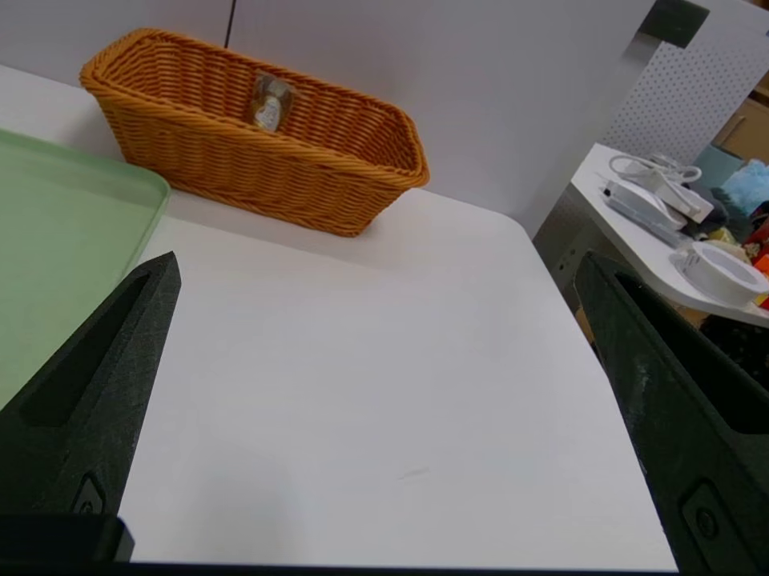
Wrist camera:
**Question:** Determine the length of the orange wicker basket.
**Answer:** 267 mm.

